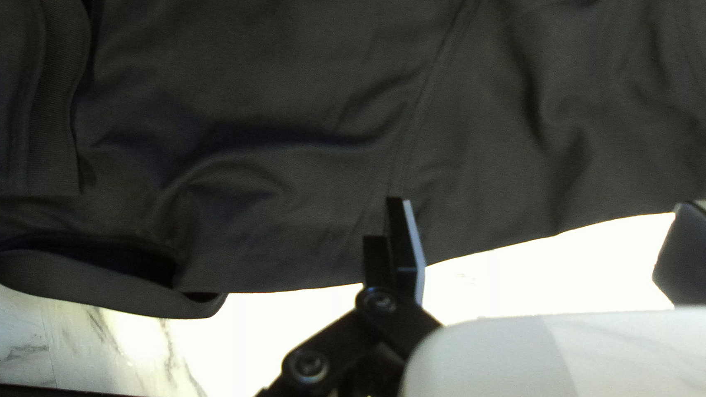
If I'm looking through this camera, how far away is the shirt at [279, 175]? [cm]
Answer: Approximately 26 cm.
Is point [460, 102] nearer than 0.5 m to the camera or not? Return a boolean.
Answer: True
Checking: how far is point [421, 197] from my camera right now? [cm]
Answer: That's 27 cm.
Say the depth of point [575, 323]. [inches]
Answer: Estimated at 3 in.
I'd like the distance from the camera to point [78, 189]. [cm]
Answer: 28 cm, roughly.
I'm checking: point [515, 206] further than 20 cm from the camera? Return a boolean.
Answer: True
